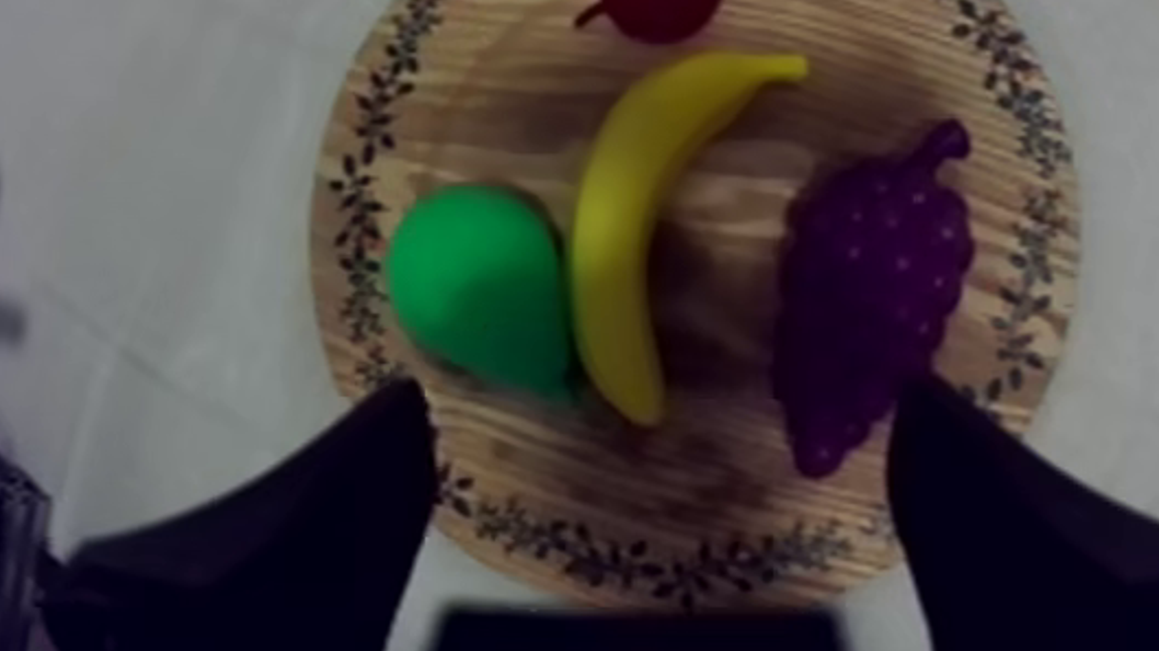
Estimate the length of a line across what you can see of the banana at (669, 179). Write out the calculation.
Physical size ~ 12.5 cm
Endpoints: (589, 372), (723, 53)
Apparent size = sqrt((723 - 589)**2 + (372 - 53)**2) = 346 px
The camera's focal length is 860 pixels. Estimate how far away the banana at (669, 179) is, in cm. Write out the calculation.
Depth = focal length * physical size / apparent size = 860 * 12.5 / 346 = 31.1 cm
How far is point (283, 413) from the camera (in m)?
0.339
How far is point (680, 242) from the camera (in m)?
0.327
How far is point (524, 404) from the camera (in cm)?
32.5
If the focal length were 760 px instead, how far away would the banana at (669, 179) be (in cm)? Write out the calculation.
Depth = focal length * physical size / apparent size = 760 * 12.5 / 346 = 27.5 cm
